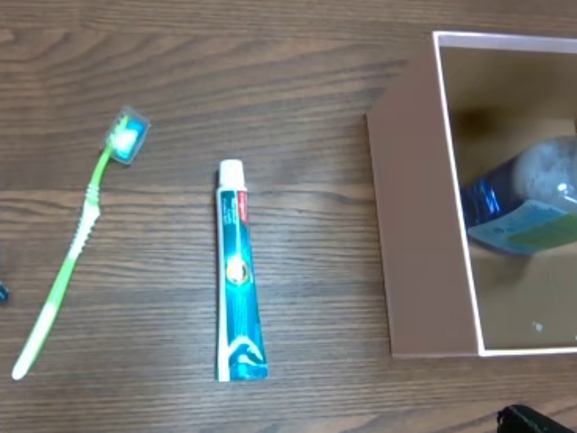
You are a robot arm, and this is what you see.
Query: distance from camera to point column 432, row 296, in centimetres? Answer in JSON.
Result: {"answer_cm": 30.1}
Query: What's the as-the-crow-flies distance from point column 432, row 296 to point column 527, row 335, in centimetres? Answer in JSON.
Result: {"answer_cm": 12.7}
Query: distance camera point column 274, row 88
Answer in centimetres. Answer in JSON.
Result: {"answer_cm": 38.8}
Query: How far does point column 124, row 39 lie from the point of view of this shot, in centimetres? Answer in JSON.
Result: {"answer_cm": 37.1}
Query: Can you measure point column 224, row 197 to point column 274, row 88, in centimetres? Answer in JSON.
Result: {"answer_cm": 10.4}
Query: How much distance separates the camera from point column 194, row 83, in centimetres? Answer in JSON.
Result: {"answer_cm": 37.4}
